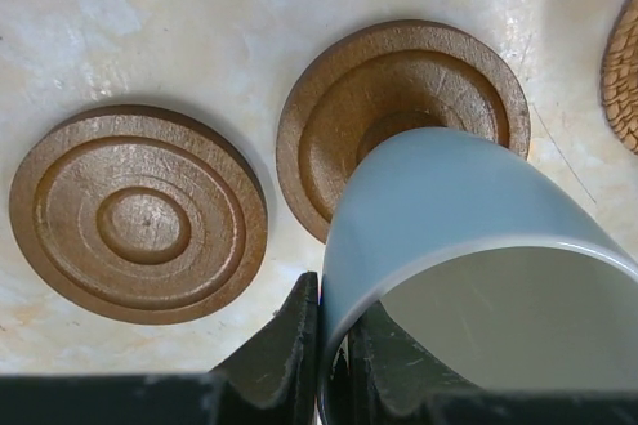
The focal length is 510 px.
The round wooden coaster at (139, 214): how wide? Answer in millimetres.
108 mm

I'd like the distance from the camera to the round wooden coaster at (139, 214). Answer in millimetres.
222 mm

